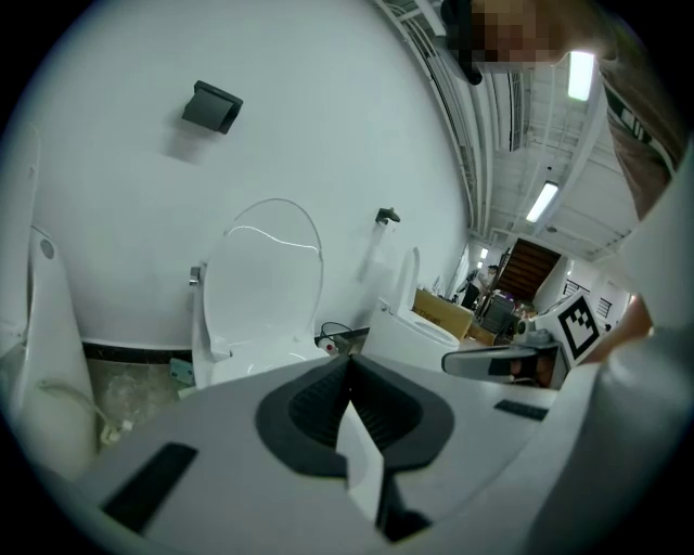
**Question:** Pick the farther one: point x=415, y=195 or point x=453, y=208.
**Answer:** point x=453, y=208

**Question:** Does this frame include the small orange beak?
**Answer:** no

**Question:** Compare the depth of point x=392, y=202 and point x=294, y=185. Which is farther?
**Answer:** point x=392, y=202

